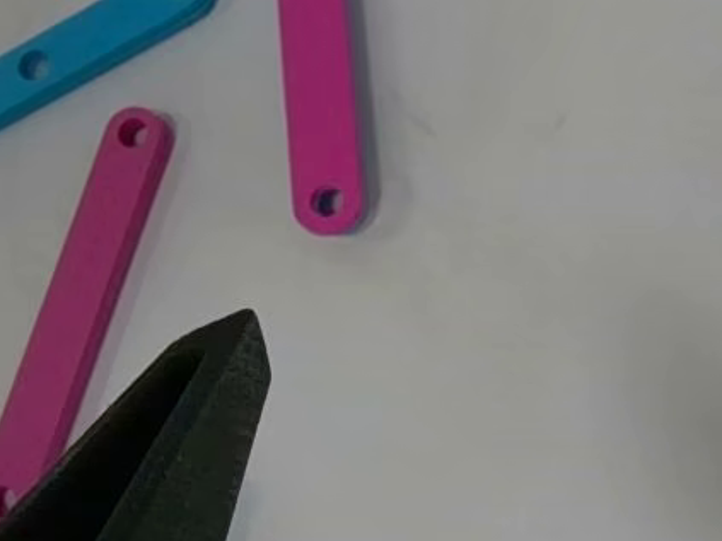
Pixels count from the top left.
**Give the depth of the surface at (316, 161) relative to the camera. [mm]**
326 millimetres

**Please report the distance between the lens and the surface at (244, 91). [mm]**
356 millimetres

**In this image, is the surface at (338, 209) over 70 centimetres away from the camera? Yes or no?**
no

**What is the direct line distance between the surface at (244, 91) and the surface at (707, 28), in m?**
0.139 metres

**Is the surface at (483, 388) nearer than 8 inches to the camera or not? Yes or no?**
no

